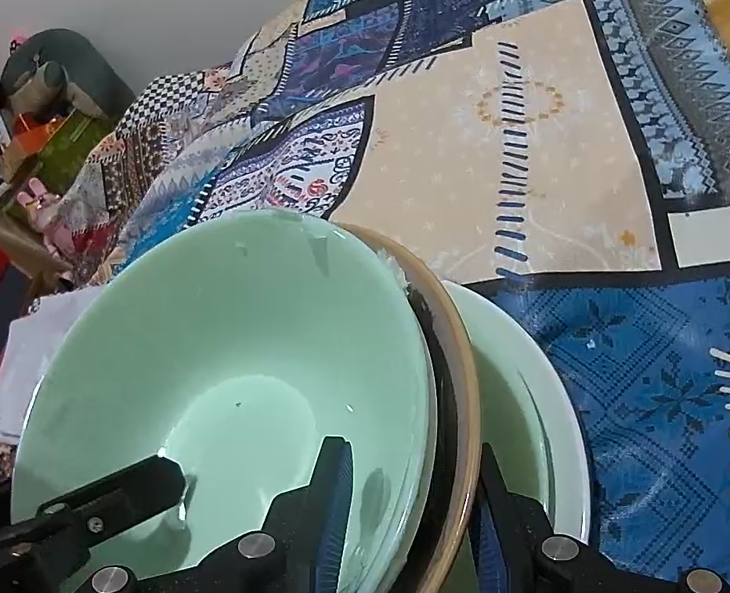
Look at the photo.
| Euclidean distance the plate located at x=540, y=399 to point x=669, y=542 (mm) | 63 |
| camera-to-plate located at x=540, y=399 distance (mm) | 138 |
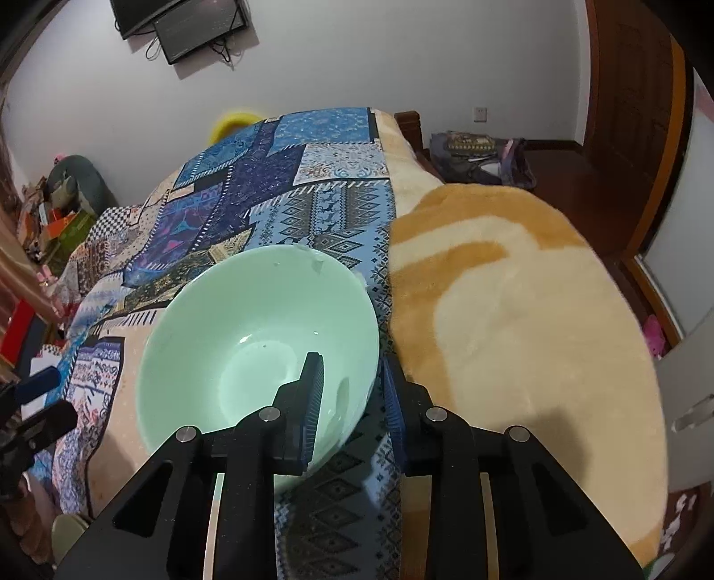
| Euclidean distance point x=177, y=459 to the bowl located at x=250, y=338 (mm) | 135 |
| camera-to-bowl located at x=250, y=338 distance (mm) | 186 |
